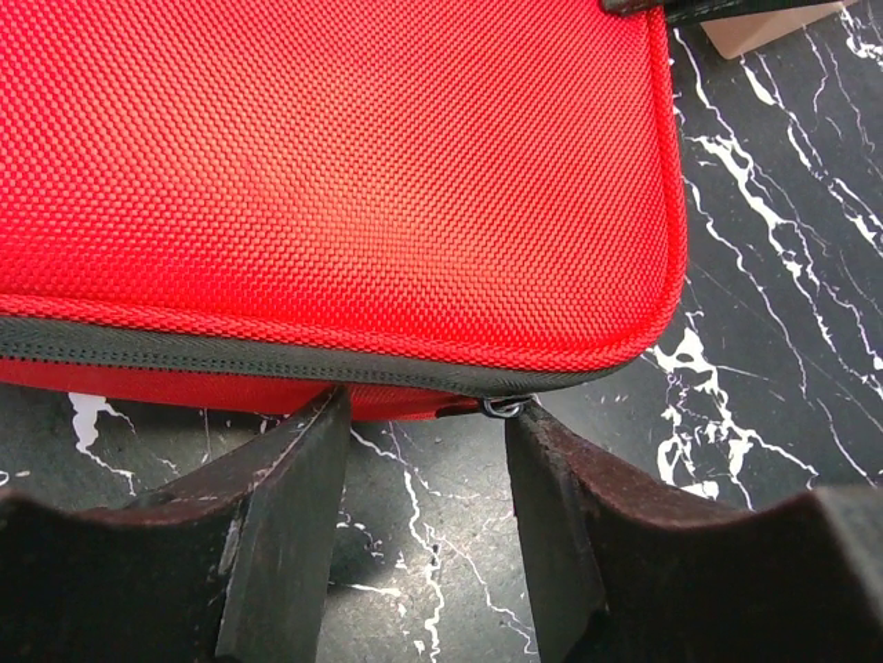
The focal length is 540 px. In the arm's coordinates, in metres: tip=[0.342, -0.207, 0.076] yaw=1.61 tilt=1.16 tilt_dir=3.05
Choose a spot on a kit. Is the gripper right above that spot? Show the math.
Kit: at (345, 167)
Going straight down, the gripper lands at: (425, 404)
Error right in the picture ≈ -0.030 m
Error up in the picture ≈ 0.042 m
Picture right, in the arm's axes = (cos(yaw), sin(yaw)) = (cos(1.61), sin(1.61)) = (-0.039, 0.999)
Picture up, in the arm's axes = (-sin(yaw), cos(yaw)) = (-0.999, -0.039)
Move = error right * picture right + error up * picture up = -0.030 * (-0.039, 0.999) + 0.042 * (-0.999, -0.039) = (-0.041, -0.032) m
Target = tip + move = (0.342, -0.207) + (-0.041, -0.032) = (0.301, -0.239) m
Length of the move = sqrt((-0.041)^2 + (-0.032)^2) = 0.052 m
Lined up (within 0.02 m)? 0.052 >= 0.02, so no
